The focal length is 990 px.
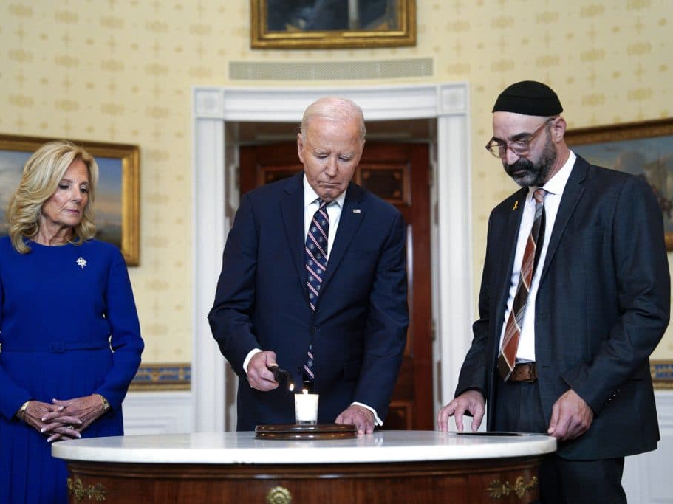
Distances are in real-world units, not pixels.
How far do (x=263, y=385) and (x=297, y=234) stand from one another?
663 millimetres

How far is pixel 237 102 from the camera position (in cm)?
684

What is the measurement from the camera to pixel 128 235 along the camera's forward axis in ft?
21.5

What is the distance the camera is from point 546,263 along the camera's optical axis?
315 centimetres

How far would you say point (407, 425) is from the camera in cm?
732

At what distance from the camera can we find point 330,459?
233cm

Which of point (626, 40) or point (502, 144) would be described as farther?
point (626, 40)

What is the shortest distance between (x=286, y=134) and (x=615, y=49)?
2414 millimetres

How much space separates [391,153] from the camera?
7.48m

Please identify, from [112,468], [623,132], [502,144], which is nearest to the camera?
[112,468]

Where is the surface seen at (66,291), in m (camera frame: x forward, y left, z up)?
(3.69, 1.01, -0.15)

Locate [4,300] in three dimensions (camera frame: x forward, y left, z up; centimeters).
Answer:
(367, 124, -18)

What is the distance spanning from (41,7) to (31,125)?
0.80 metres

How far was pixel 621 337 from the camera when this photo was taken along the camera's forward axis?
9.73ft

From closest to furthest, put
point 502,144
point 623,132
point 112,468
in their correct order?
point 112,468 < point 502,144 < point 623,132

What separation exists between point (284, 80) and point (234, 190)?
0.96 m

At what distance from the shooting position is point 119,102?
6636 mm

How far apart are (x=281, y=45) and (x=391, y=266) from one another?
12.1 feet

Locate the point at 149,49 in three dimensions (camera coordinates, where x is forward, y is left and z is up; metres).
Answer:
(6.76, 1.28, 1.39)

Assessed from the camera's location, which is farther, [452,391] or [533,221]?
[452,391]

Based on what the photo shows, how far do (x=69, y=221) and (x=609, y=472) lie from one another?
2.17 meters

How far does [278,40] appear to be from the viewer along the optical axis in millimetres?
6885

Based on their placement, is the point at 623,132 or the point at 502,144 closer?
the point at 502,144
